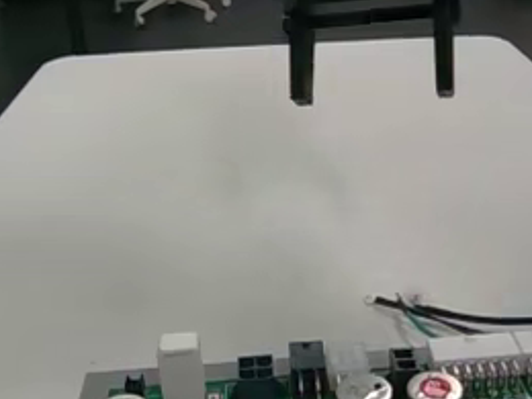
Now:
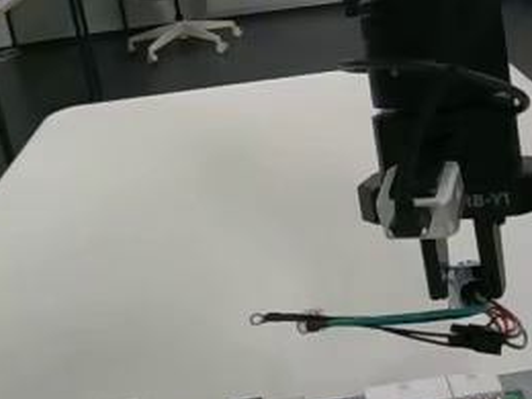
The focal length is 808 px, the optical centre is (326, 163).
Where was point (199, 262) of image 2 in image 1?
[205, 218]
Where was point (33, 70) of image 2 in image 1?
[16, 23]
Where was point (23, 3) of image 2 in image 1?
out of view
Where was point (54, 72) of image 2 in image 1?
[37, 27]
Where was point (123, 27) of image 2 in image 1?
out of view
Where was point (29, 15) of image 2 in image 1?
out of view
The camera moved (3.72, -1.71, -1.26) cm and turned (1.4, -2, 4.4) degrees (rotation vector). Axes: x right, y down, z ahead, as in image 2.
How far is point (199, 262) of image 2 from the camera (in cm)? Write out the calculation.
Match in image 1: (205, 218)
Lens distortion: small
Without the rotation = (205, 218) rotated by (-1.4, 2, -4.4) degrees = (239, 246)
Parallax in x = 239 - 199 = 40 px
Pixels from centre = 239 - 326 = -87 px
Depth = (focal length · move right - pixels from centre · move ahead) / parallax = (808 · 3.72 - (-87) · (-1.26)) / 40 = (3005.76 - 109.62) / 40 = 2896.14 / 40 = 72.4 cm
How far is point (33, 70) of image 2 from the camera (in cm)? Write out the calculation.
Match in image 1: (16, 23)
Lens distortion: small
Without the rotation = (16, 23) rotated by (-1.4, 2, -4.4) degrees = (40, 68)
Parallax in x = 40 - 33 = 7 px, too small to triangulate
Estimated depth ≈ 449.9 cm
